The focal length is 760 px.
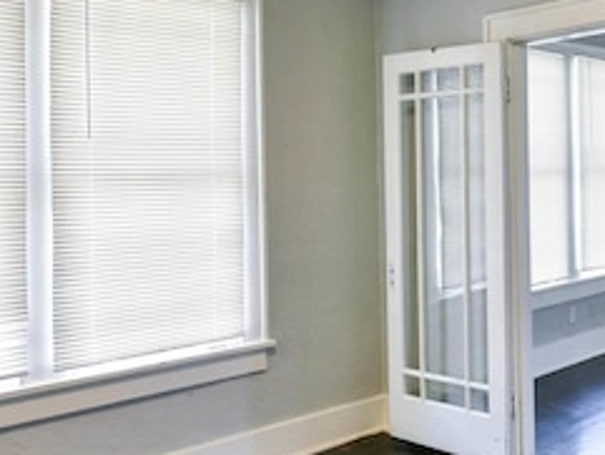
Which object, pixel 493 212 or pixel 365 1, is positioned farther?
pixel 365 1

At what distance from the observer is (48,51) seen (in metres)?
3.33

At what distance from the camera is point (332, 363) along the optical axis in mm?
4241

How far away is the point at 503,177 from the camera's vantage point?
3513 millimetres

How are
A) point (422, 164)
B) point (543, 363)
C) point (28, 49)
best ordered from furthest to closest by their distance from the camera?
point (543, 363)
point (422, 164)
point (28, 49)

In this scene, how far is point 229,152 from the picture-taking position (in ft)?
12.6

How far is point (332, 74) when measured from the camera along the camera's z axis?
13.6 feet

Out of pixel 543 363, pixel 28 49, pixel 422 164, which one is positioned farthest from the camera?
pixel 543 363

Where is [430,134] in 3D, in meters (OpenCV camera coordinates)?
(0.68, -0.49, 3.98)

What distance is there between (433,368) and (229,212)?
1338mm

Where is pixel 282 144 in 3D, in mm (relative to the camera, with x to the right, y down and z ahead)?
(-85, -432, 3994)

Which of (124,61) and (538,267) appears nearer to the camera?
(124,61)

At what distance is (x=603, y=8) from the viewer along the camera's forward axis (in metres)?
3.02

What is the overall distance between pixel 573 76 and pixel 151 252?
349 centimetres

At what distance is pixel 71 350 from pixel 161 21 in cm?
148

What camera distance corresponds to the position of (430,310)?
409 cm

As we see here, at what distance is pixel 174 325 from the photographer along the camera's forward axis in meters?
3.73

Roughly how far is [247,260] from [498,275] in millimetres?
1238

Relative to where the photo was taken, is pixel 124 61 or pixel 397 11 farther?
pixel 397 11

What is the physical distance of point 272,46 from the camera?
3913 millimetres

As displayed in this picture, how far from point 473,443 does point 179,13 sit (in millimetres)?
2485

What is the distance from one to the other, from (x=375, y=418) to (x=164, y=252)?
156 cm

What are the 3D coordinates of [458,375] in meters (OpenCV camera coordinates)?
(0.81, 0.76, 3.94)
